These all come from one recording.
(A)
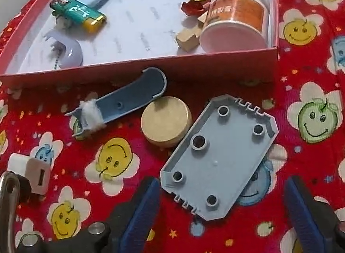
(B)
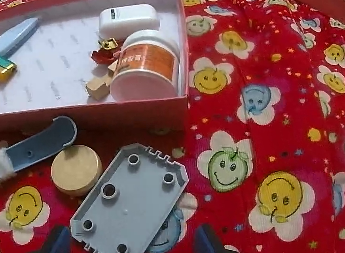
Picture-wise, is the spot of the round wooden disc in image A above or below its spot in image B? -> Above
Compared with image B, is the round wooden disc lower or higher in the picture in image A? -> Higher
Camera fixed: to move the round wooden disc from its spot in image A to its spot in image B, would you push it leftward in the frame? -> Yes
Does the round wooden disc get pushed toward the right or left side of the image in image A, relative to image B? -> Right
